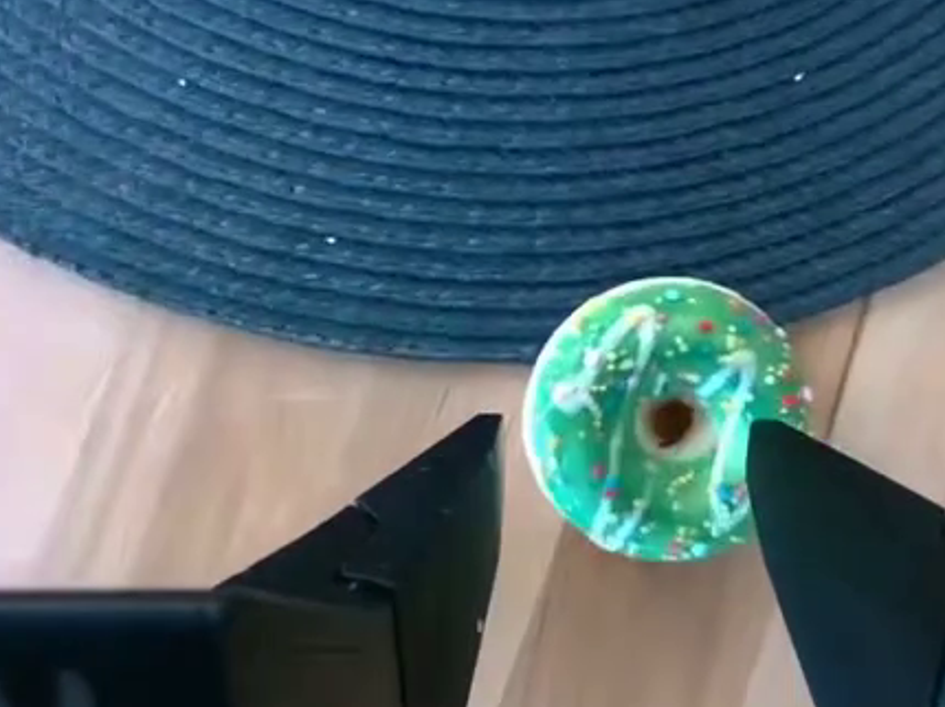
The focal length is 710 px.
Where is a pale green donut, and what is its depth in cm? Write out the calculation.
Position in the image: (662, 369)
Edges: (595, 541), (726, 289)
Size in pixels = √((726 - 595)² + (541 - 289)²) = 284 px
Real size ≈ 4.7 cm
Depth = focal length × real size / size in pixels = 710 × 4.7 / 284 = 11.8 cm
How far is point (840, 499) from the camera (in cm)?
7.9
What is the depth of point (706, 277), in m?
0.139
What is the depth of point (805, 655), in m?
0.089
